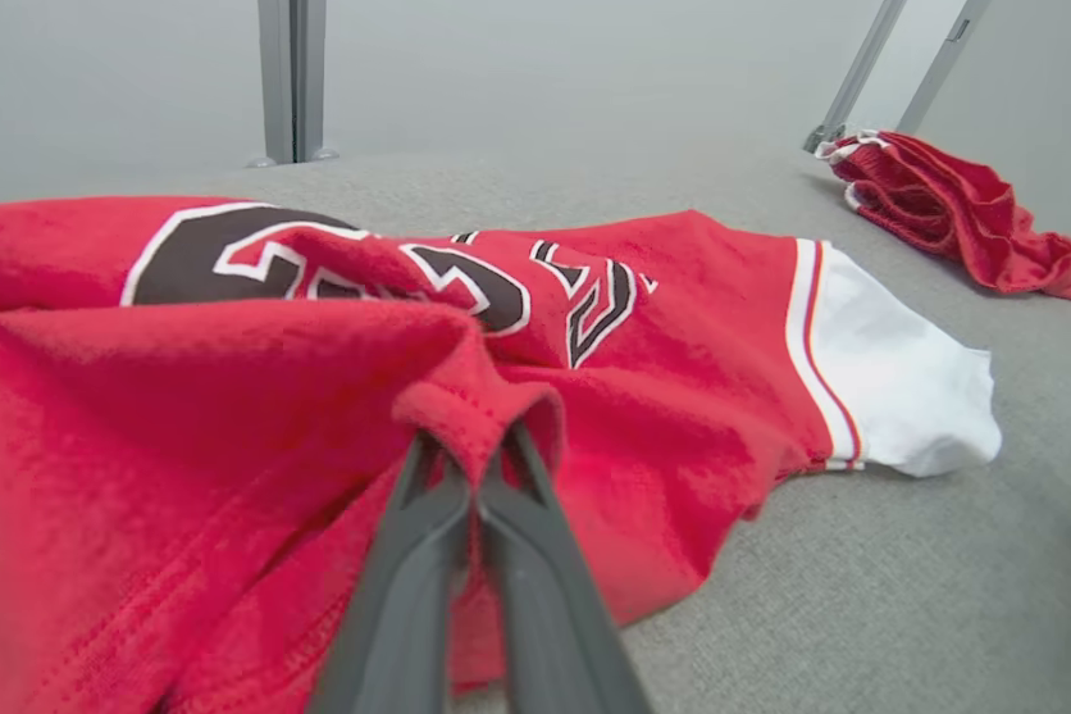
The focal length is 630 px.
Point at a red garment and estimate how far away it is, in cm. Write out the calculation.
Location: (924, 192)
Edge pixels: (938, 254), (987, 167)
Size in the image = √((987 - 938)² + (254 - 167)²) = 100 px
Physical size ≈ 6.1 cm
Distance = focal length · physical size / size in the image = 630 · 6.1 / 100 = 38.4 cm
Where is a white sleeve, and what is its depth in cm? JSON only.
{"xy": [901, 385], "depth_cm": 26.2}
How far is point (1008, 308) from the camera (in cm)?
39.4
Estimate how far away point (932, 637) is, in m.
0.20
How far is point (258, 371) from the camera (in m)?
0.13
